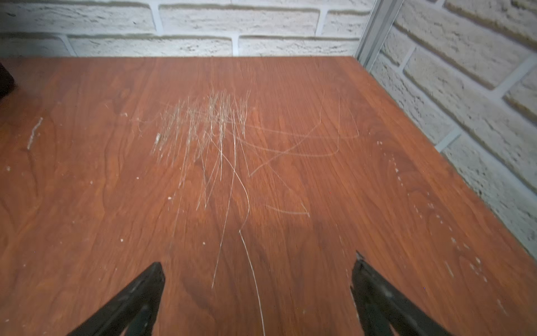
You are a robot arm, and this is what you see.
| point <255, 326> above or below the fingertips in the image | below |
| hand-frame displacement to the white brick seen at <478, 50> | right: 258 mm, up: 103 mm, forward: 201 mm |
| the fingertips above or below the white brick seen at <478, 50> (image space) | below |
